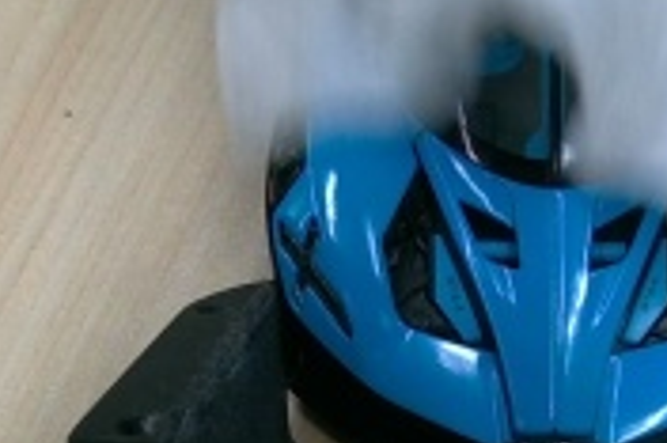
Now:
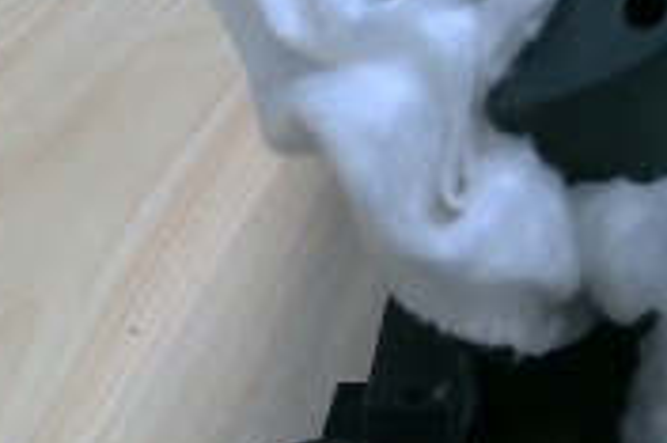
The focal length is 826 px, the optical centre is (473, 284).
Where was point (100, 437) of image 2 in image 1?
[35, 237]
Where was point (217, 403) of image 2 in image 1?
[171, 197]
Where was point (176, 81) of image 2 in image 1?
out of view
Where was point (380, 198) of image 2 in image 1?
moved
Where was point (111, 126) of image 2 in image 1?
out of view
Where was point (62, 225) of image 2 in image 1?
out of view
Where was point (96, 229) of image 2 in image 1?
out of view
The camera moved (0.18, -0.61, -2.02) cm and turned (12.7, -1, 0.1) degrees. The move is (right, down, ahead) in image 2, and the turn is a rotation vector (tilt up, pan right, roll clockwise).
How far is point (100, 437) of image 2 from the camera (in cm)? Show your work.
Match in image 1: (35, 237)
Lens distortion: small
With the camera's turn undone = (35, 237) rotated by (-12.7, 1, -0.1) degrees = (48, 422)
Parallax in x = 48 - 100 = -52 px
Pixels from centre = 48 - 473 = -425 px
Depth = (focal length · move right - pixels from centre · move ahead) / parallax = (826 · 0.18 - (-425) · (-2.02)) / (-52) = (148.68 - 858.5) / (-52) = -709.82 / (-52) = 13.7 cm
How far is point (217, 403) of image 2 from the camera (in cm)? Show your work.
Match in image 1: (171, 197)
Lens distortion: small
With the camera's turn undone = (171, 197) rotated by (-12.7, 1, -0.1) degrees = (187, 381)
Parallax in x = 187 - 217 = -30 px
Pixels from centre = 187 - 473 = -286 px
Depth = (focal length · move right - pixels from centre · move ahead) / parallax = (826 · 0.18 - (-286) · (-2.02)) / (-30) = (148.68 - 577.72) / (-30) = -429.04 / (-30) = 14.3 cm
